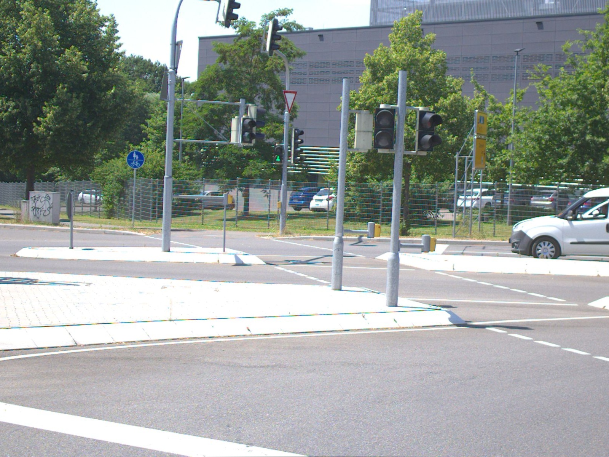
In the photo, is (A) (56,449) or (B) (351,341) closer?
(A) (56,449)

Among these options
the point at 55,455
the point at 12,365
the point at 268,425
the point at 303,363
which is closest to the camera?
the point at 55,455

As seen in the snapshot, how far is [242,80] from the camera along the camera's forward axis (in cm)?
6226

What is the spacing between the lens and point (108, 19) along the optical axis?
171ft

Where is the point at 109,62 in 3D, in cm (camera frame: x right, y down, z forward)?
(-801, -675, 5339)

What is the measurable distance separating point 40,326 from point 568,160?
128ft

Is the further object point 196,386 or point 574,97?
point 574,97

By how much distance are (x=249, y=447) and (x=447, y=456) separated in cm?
122

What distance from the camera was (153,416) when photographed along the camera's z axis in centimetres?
899

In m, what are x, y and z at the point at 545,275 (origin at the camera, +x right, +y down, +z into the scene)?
(4.91, 0.95, 26.60)

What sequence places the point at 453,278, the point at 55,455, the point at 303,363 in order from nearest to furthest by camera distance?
the point at 55,455 < the point at 303,363 < the point at 453,278

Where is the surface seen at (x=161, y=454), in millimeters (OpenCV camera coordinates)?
(-841, 1320, 7684)

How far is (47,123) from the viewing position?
49239 mm

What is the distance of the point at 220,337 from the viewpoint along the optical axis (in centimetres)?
1416

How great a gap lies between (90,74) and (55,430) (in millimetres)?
43334

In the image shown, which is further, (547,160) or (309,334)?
(547,160)

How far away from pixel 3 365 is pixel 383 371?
3.42 meters

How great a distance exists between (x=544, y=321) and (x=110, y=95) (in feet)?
117

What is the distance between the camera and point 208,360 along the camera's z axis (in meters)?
12.3

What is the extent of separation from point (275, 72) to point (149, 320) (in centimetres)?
4823

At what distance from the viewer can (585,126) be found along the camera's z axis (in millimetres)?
48434

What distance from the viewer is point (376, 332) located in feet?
51.3

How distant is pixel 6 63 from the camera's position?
50.5 meters
